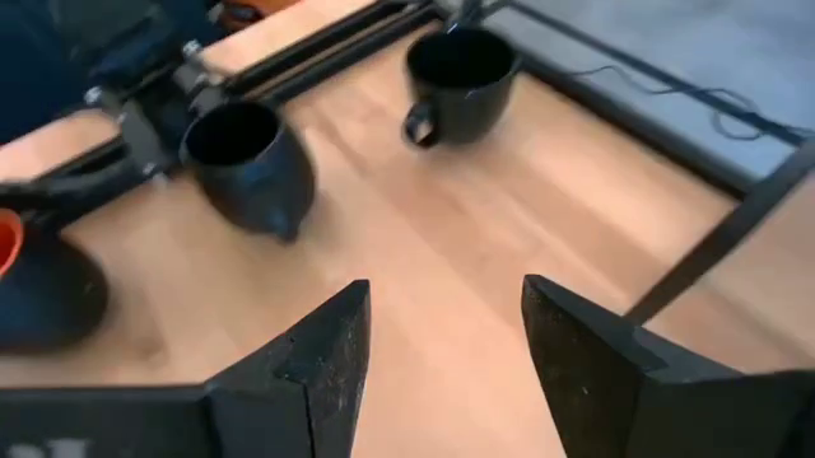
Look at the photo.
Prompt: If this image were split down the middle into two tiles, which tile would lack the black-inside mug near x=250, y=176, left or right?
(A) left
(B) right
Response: B

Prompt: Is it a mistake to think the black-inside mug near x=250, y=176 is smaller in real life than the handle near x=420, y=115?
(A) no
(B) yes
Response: B

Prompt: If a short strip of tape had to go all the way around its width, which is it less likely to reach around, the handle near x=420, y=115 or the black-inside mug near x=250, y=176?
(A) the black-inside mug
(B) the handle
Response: A

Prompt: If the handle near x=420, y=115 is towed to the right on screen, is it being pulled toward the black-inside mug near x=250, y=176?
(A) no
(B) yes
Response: A

